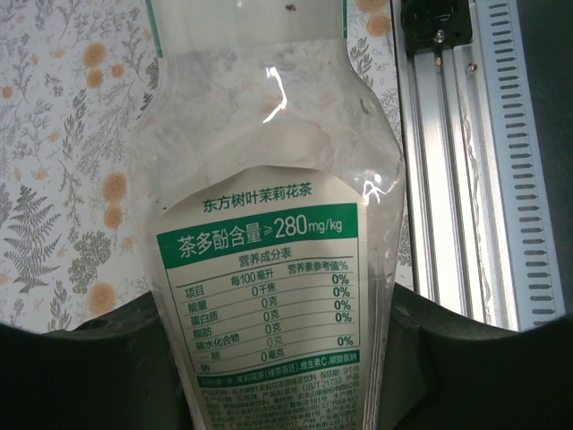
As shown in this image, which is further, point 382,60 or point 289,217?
point 382,60

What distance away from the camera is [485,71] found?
0.382 m

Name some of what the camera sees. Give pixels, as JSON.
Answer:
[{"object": "clear labelled plastic bottle", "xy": [269, 270]}]

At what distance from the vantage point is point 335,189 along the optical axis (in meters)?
0.070

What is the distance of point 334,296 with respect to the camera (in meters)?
0.076

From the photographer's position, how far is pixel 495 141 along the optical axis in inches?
14.47

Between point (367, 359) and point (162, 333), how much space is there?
4.8cm

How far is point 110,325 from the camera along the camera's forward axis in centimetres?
7.5

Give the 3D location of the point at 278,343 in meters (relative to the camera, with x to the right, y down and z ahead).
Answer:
(-0.001, 0.028, 0.077)

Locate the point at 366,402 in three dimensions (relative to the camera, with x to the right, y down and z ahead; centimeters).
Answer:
(2.1, 4.8, 8.9)

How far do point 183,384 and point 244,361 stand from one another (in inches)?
0.70

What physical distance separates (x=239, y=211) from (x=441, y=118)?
0.381 metres

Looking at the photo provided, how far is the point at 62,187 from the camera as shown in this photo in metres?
0.493

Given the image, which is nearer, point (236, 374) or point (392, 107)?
point (236, 374)

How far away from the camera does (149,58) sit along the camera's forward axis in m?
0.496

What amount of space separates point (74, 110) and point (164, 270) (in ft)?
1.810

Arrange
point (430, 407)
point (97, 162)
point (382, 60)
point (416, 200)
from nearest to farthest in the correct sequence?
point (430, 407)
point (416, 200)
point (382, 60)
point (97, 162)

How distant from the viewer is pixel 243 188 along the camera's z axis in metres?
0.067
